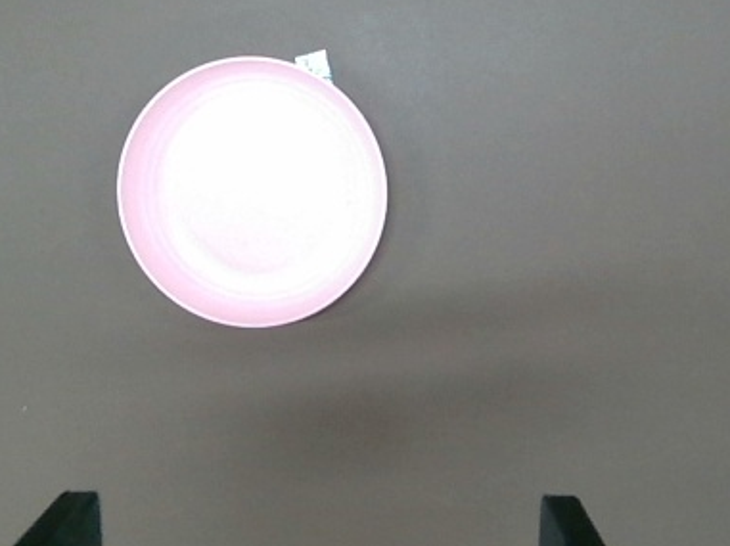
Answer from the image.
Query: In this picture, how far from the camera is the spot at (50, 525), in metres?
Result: 0.136
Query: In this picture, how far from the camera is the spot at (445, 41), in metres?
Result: 0.537
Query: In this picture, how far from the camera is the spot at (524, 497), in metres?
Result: 0.596
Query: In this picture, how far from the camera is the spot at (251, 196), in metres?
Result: 0.549
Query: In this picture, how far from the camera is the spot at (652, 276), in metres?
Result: 0.566
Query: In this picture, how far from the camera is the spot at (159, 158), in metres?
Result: 0.541
